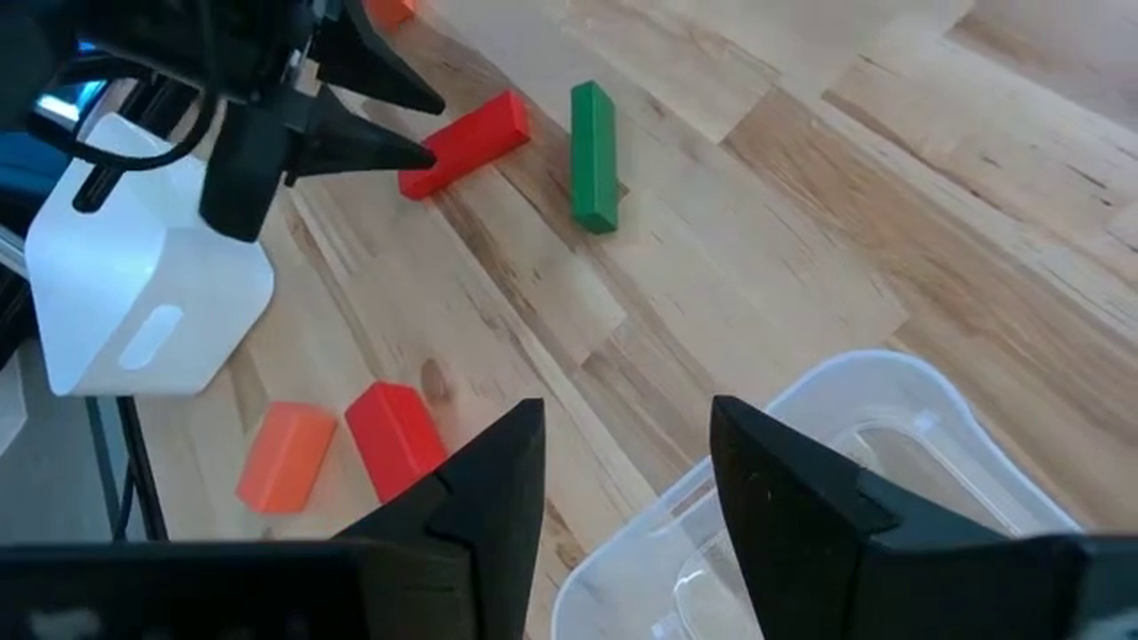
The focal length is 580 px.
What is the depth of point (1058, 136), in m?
0.223
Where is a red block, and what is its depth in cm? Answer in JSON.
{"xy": [488, 132], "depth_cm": 33.6}
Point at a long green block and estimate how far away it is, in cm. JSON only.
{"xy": [594, 114], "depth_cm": 29.5}
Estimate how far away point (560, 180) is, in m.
0.327
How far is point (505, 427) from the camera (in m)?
0.091
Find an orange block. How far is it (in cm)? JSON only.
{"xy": [294, 436], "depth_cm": 34.1}
